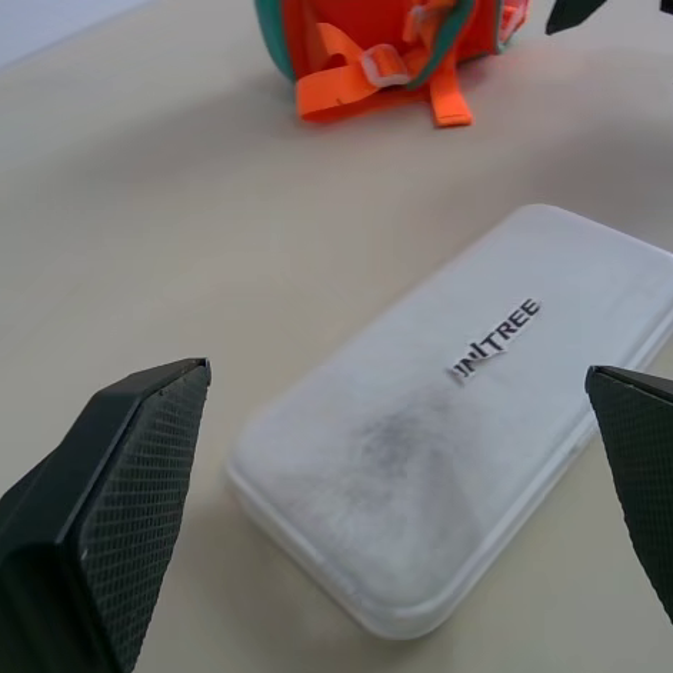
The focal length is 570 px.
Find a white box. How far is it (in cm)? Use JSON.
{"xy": [395, 470], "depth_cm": 14.7}
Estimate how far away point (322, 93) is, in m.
0.330
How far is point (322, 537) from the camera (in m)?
0.136
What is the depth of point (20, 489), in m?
0.061
